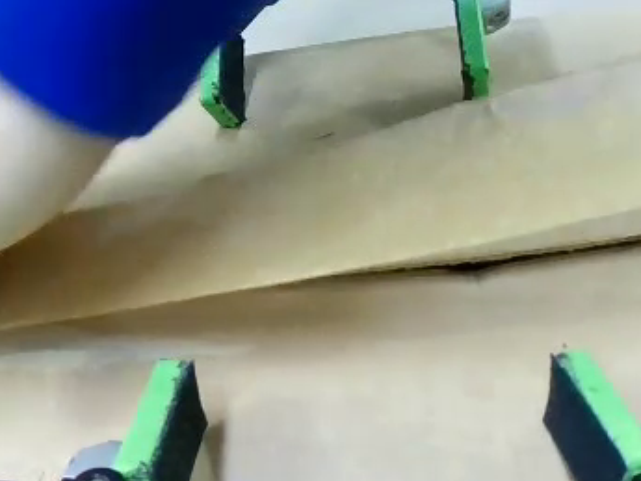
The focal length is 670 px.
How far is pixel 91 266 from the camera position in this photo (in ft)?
0.676

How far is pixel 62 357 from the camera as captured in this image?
0.638 ft

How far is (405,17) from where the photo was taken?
461 mm

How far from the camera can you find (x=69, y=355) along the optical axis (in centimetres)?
19.4

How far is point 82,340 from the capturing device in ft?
0.650

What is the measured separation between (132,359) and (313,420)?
0.200ft

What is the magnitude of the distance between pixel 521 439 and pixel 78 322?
0.139 meters

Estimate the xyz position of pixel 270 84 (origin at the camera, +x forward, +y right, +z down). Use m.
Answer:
(0.260, -0.020, -0.061)

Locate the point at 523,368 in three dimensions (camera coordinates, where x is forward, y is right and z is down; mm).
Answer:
(148, 46, 30)

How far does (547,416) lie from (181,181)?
0.150 m

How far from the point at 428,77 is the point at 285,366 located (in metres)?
0.125

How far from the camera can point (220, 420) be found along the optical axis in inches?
6.40

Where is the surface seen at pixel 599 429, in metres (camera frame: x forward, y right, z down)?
(0.108, 0.048, 0.034)

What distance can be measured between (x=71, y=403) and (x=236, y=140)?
0.114 m

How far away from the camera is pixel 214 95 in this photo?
239 mm

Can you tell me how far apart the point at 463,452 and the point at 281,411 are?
49 mm

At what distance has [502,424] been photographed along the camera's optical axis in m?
0.138

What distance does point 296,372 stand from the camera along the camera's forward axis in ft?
0.564
